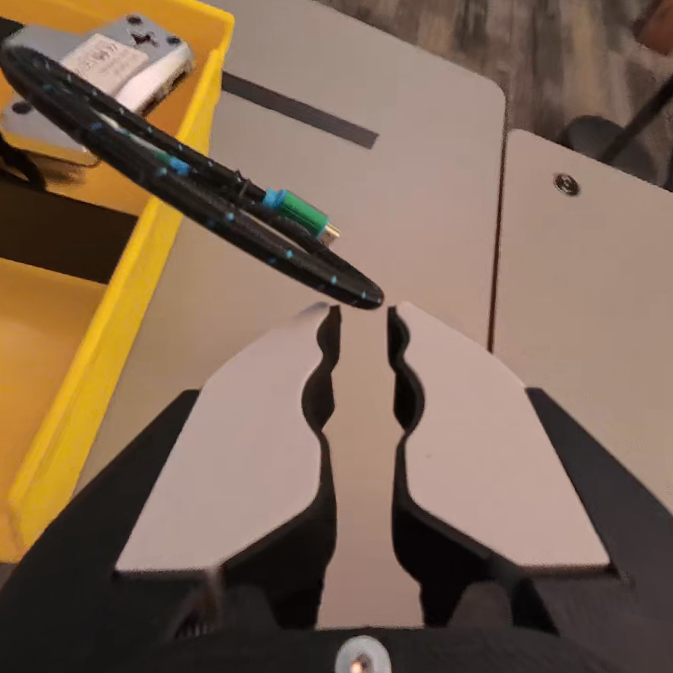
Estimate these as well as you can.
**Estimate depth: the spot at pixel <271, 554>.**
6.8 cm

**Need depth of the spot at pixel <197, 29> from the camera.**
29.3 cm

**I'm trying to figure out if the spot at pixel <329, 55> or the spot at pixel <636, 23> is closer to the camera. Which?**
The spot at pixel <329, 55>

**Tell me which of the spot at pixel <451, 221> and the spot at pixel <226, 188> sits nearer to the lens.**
The spot at pixel <226, 188>

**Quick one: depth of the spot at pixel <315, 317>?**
12.0 cm

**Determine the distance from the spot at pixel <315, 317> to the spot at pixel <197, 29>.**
26.0 cm

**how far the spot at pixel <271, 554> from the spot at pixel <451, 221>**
37.6 cm

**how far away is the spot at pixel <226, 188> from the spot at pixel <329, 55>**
39.3 cm

